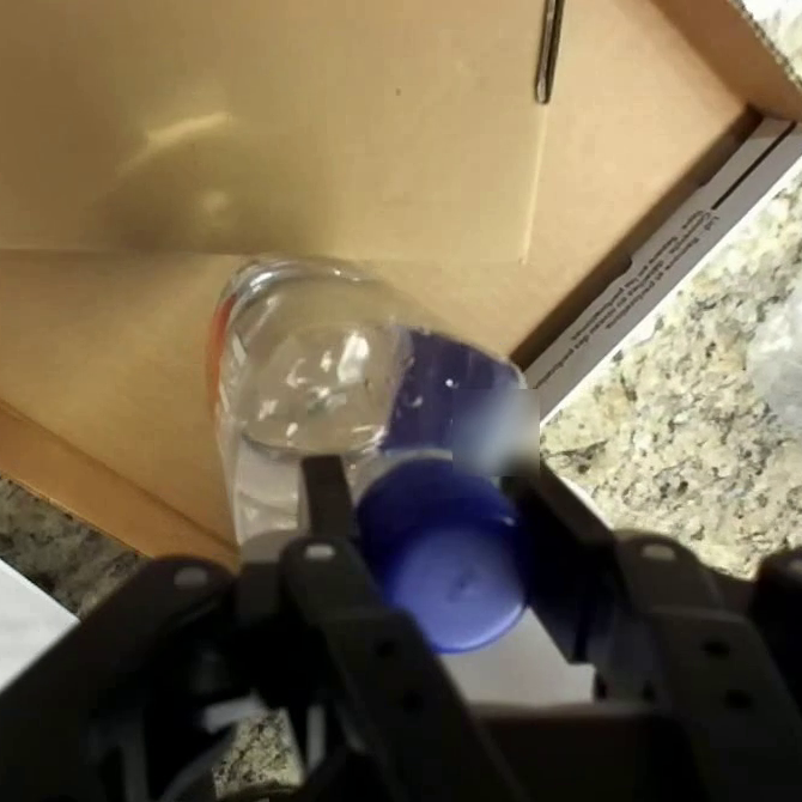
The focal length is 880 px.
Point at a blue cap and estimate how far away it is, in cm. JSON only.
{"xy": [437, 516], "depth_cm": 15.0}
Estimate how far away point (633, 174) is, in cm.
39.0
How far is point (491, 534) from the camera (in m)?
0.149
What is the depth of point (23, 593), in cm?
37.5
